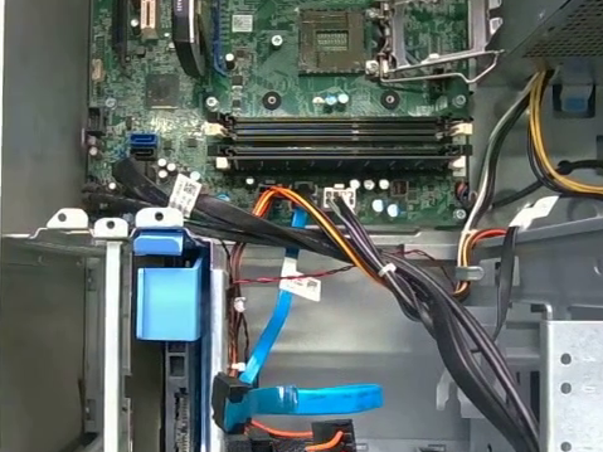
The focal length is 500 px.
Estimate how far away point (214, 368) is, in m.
0.189
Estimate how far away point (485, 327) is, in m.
0.251
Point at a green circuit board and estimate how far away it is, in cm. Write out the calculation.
Position in the image: (272, 3)
Opposite edges: (89, 91), (469, 96)
Size in pixels = sqrt((469 - 89)^2 + (96 - 91)^2) = 380 px
Actual size: about 24.4 cm
Distance = focal length * actual size / size in pixels = 500 * 24.4 / 380 = 32.1 cm
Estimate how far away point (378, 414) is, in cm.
33.0
